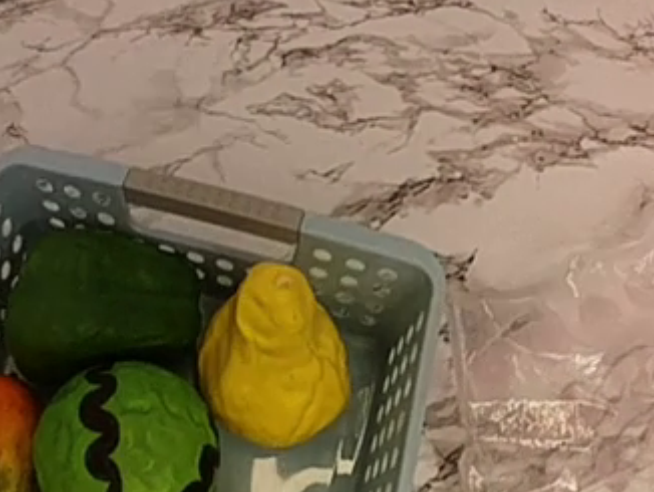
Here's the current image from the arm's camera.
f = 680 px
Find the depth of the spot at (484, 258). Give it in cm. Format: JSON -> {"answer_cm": 38.6}
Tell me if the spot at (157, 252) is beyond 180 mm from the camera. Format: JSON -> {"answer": true}
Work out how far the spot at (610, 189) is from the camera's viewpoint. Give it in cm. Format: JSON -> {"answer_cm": 42.4}
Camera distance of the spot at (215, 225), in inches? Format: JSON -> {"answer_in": 11.9}
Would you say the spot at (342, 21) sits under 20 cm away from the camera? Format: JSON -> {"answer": false}
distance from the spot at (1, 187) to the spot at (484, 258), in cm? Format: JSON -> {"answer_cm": 26.2}
